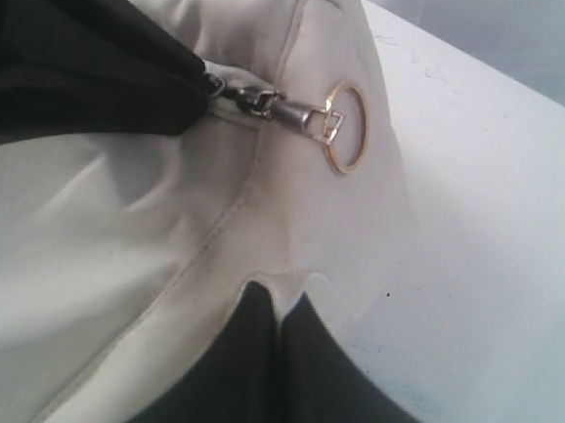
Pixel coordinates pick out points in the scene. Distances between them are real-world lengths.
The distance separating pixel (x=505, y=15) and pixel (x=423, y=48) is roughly 9.1 cm.
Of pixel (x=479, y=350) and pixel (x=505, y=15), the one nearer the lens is pixel (x=479, y=350).
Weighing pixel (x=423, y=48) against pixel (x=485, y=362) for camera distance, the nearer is pixel (x=485, y=362).
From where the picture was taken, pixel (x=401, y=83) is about 38.5 cm away.
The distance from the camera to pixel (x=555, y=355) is 30.6 cm.
